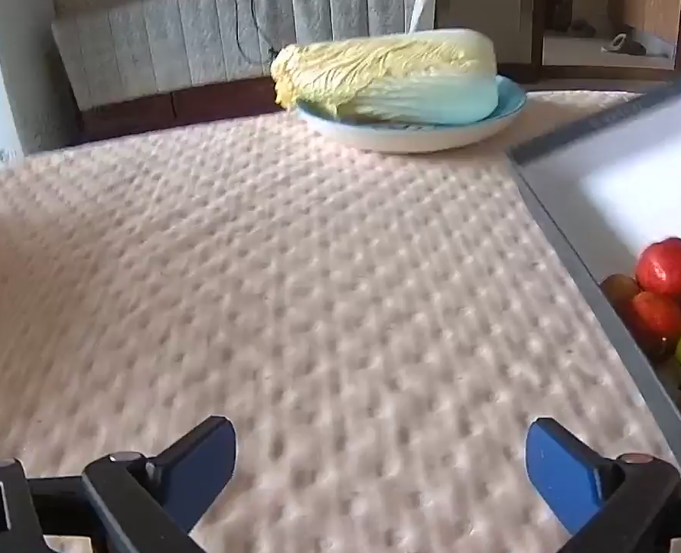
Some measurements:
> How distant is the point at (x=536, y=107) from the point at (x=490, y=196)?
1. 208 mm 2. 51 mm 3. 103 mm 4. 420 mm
1
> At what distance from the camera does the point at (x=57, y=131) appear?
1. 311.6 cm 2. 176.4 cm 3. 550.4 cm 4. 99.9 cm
2
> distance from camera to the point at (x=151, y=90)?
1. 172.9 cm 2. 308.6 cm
1
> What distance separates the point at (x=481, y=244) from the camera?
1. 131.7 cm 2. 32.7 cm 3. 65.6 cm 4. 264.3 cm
2
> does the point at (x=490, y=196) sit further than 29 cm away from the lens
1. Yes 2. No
1
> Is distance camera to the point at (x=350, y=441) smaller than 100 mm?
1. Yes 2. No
2
